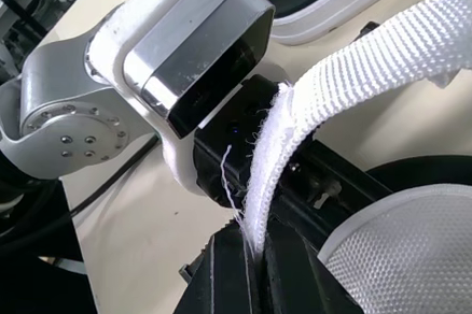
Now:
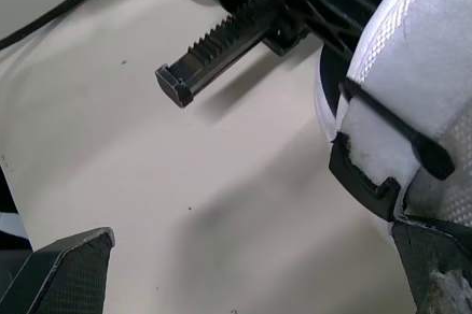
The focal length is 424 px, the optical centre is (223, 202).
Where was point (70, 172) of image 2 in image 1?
out of view
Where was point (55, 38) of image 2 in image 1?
[129, 188]
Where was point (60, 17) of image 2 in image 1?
[132, 169]
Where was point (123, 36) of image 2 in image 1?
[176, 188]
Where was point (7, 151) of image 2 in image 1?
[99, 291]
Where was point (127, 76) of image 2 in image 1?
[179, 228]
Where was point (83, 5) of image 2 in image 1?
[148, 158]
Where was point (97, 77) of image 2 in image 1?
[158, 228]
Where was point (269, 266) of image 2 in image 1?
out of view
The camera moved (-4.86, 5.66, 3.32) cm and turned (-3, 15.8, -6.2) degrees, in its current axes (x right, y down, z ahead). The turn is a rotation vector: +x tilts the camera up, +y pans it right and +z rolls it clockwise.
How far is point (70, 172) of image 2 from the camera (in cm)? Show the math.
In image 1: out of view, so can't triangulate
Depth by eye ≈ 18.7 cm
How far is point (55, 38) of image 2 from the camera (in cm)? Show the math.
In image 1: (129, 188)
Lens distortion: small
Without the rotation = (129, 188) rotated by (3, -15.8, 6.2) degrees = (-2, 145)
Disparity in y = 145 − 38 = 107 px
Pixels from centre = 145 − 202 = -57 px
Depth = (focal length × move down − pixels from centre × move ahead) ÷ disparity = (424 × 5.66 − (-57) × 3.32) ÷ 107 = (2399.84 − (-189.24)) ÷ 107 = 2589.08 ÷ 107 = 24.2 cm
